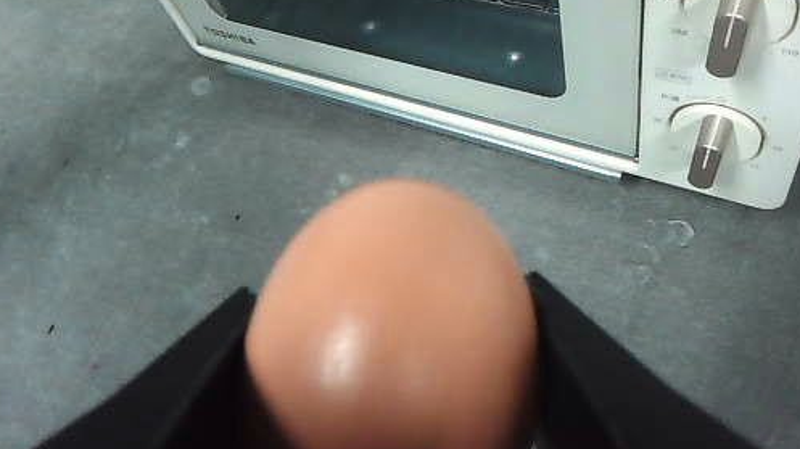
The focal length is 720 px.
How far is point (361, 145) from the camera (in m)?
0.448
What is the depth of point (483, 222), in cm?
11.1
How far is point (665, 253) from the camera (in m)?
0.362
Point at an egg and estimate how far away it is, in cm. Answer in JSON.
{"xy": [391, 333], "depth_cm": 9.1}
